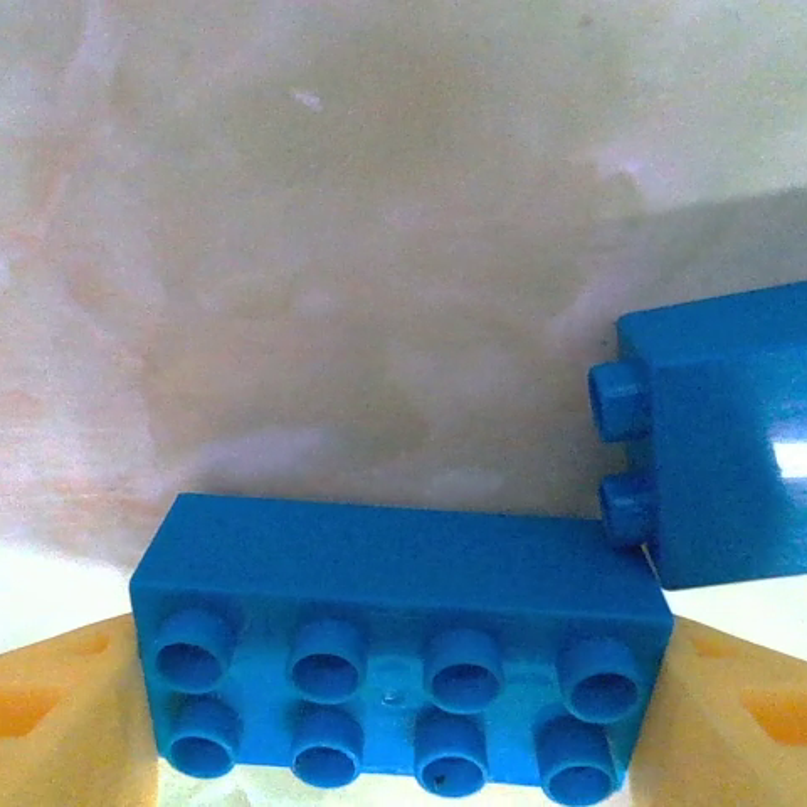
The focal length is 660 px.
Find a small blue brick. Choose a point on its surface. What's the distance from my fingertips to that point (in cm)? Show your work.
Where the fingertips would meet: at (394, 609), depth ≈ 9.5 cm
Small blue brick: at (459, 651), depth ≈ 7.8 cm
Ahead = object depth - fingertip depth = 7.8 - 9.5 = -1.7 cm
Right of the fingertips ≈ 0.8 cm
Down from the fingertips ≈ -0.1 cm
Distance = sqrt(ahead^2 + right^2 + down^2) = sqrt((-1.7)^2 + 0.8^2 + (-0.1)^2) = 1.9 cm
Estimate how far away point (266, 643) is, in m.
0.082
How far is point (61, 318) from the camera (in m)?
0.086
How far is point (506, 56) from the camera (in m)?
0.069
